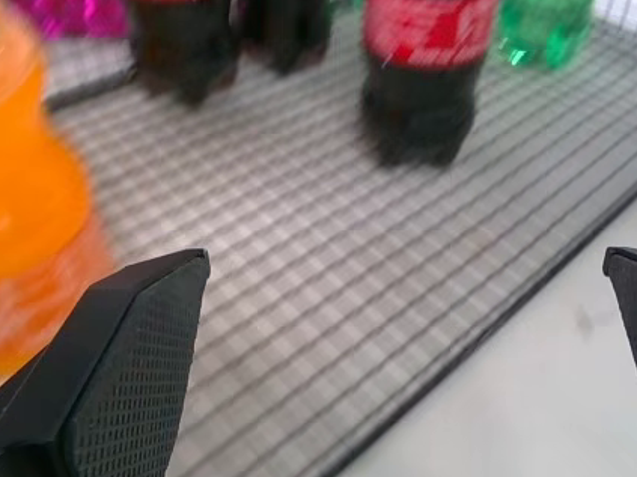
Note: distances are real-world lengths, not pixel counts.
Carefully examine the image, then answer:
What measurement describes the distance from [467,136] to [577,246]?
8.9 cm

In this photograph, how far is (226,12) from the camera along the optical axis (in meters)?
0.311

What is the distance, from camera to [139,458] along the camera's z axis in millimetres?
76

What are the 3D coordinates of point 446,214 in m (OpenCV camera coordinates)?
(0.061, -0.012, 0.283)

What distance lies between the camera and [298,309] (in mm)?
246

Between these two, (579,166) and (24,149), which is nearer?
(24,149)

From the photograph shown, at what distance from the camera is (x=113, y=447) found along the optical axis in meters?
0.070

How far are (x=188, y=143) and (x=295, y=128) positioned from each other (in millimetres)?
57

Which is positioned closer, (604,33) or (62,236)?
(62,236)

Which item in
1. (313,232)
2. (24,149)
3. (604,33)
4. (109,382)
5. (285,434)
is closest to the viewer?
(109,382)

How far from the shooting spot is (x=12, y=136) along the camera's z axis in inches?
6.32

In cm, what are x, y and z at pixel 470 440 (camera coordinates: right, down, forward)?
(5.4, 7.1, 21.0)

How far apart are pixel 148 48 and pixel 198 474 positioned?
0.207 metres

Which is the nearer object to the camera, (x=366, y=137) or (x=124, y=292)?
(x=124, y=292)

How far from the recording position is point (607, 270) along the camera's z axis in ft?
0.345

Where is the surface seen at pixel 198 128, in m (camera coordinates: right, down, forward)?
(-0.065, -0.060, 0.323)

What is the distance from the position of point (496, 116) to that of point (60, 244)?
25.0 centimetres

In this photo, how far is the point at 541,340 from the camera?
237 mm

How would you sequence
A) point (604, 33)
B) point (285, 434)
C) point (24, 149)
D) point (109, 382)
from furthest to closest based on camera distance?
1. point (604, 33)
2. point (285, 434)
3. point (24, 149)
4. point (109, 382)

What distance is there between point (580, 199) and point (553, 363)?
3.96 inches

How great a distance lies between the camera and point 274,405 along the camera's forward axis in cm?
21.9

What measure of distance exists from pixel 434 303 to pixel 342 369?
5.0cm

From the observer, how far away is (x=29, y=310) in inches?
7.30
